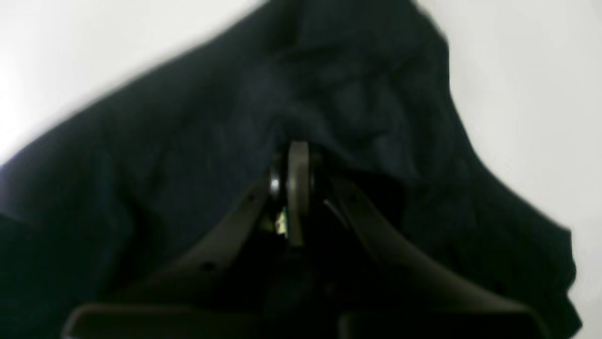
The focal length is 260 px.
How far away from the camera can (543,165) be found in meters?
0.157

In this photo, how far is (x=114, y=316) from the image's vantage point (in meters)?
0.036

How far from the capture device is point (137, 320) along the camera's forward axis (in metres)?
0.036

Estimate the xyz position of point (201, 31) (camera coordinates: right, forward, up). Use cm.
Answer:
(-6.0, 15.4, 8.3)

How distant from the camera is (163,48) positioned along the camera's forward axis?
15.2 centimetres

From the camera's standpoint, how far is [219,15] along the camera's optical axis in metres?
0.155

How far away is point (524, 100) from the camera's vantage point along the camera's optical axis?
0.159 metres

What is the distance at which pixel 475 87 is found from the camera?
158 mm

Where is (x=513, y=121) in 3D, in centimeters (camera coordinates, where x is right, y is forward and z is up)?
(13.1, 15.8, 3.0)

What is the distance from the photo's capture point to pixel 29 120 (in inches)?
5.63

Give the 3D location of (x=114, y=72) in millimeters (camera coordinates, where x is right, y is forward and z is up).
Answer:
(-109, 149, 57)

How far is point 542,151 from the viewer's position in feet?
0.517
